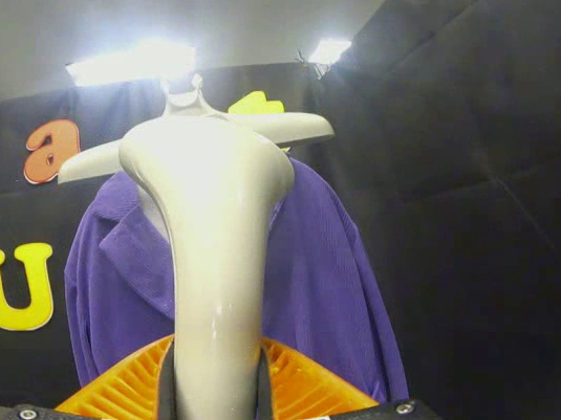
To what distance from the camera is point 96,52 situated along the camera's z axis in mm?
2156

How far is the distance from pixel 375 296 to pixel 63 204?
0.900 metres

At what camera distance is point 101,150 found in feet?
1.334

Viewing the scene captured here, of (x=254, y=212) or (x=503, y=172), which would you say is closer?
(x=254, y=212)

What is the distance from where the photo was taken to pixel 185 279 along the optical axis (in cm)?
12.0

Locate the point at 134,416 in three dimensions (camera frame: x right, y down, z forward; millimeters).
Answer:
(-37, 69, 75)

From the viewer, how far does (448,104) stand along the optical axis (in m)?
0.707

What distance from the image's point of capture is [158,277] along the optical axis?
346mm

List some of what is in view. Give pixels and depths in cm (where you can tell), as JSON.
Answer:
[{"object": "garment steamer", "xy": [214, 266], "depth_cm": 11.9}, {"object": "white hanger", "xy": [302, 127]}, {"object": "purple garment", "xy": [329, 279], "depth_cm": 40.1}]

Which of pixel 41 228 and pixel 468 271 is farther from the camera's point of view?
pixel 41 228

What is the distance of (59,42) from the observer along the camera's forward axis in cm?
184.3

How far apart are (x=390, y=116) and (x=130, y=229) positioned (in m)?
0.818

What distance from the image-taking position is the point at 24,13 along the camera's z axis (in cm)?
137.9

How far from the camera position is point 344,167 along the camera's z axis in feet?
3.870

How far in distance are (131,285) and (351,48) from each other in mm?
1103

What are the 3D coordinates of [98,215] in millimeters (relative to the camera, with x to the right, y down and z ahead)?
(-211, 10, 360)

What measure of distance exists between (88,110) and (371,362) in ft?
3.693

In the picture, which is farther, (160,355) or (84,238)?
(84,238)
